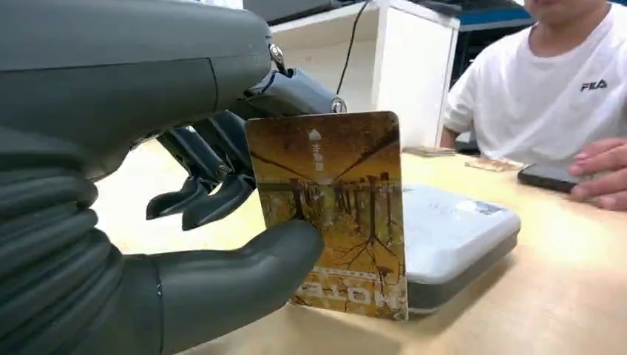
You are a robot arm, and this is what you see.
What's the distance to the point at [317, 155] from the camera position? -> That's 13 centimeters.
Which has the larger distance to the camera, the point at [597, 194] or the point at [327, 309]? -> The point at [597, 194] is the farther one.
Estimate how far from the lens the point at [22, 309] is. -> That's 7 centimeters.
